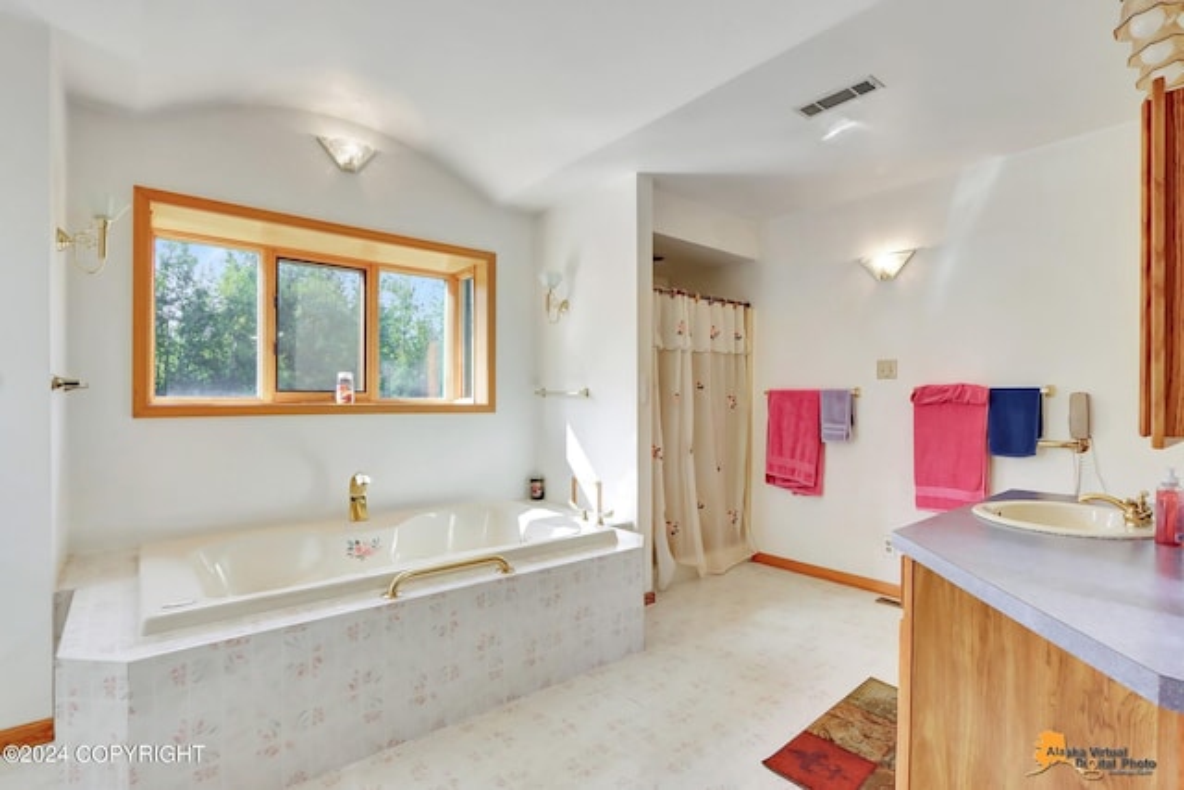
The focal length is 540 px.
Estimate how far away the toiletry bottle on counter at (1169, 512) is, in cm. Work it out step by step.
Endpoints: (1169, 469), (1169, 546)
Physical size: about 17.0 cm
Size in the image = 546 - 469 = 77 px
Depth = focal length * physical size / size in the image = 540 * 17.0 / 77 = 119.2 cm
